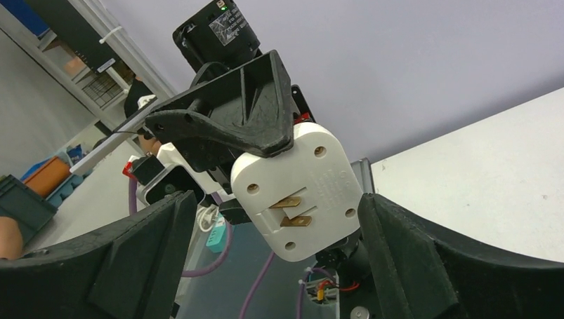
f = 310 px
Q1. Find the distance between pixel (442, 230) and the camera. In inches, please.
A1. 3.8in.

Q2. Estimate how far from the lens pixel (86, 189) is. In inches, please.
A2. 89.5in.

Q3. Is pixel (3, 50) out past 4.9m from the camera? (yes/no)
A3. No.

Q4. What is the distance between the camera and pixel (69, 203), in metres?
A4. 2.120m.

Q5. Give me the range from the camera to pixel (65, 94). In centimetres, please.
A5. 275.8cm.

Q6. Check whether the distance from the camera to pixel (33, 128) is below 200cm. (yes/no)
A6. No.

